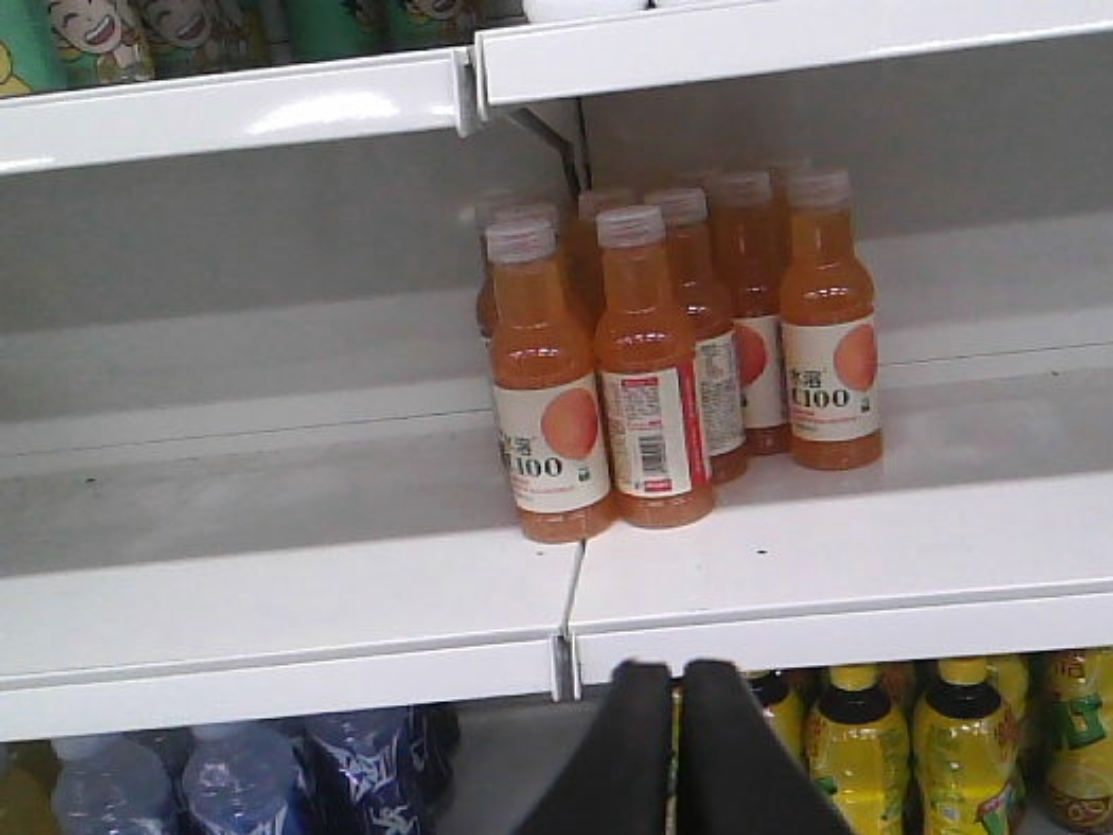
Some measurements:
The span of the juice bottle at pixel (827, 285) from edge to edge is 58 mm.
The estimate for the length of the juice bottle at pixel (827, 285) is 198 mm.
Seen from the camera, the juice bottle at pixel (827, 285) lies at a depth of 682 mm.
